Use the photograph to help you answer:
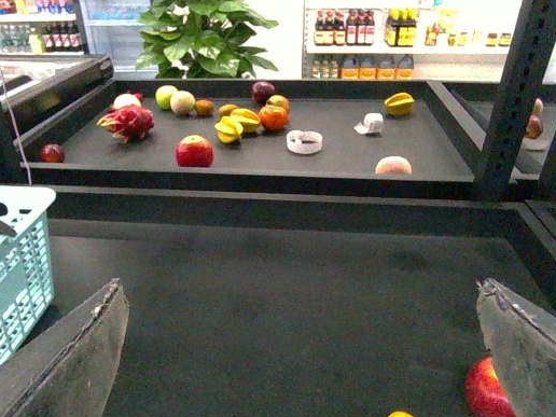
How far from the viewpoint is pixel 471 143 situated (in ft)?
3.49

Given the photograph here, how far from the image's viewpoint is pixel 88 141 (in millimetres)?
1206

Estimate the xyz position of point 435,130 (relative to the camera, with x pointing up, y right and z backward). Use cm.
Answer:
(22.6, 45.6, -125.4)

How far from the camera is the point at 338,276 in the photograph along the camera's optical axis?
739mm

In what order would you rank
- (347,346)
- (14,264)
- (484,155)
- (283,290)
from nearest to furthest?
1. (14,264)
2. (347,346)
3. (283,290)
4. (484,155)

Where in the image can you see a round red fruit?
(490,395)

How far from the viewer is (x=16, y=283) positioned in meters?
0.55

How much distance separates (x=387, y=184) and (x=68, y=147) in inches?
34.15

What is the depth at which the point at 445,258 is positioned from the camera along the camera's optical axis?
2.559ft

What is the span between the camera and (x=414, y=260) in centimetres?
77.5

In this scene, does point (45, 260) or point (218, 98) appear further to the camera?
point (218, 98)

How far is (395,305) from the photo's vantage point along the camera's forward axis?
685 millimetres

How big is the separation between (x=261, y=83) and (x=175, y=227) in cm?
79.6

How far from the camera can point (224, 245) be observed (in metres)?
0.80

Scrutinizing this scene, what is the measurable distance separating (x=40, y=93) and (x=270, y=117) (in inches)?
26.42

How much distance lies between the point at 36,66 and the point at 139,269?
1107 mm

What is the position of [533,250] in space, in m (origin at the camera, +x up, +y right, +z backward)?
(-0.071, 0.434, -0.747)

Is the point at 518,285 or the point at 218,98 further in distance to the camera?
the point at 218,98
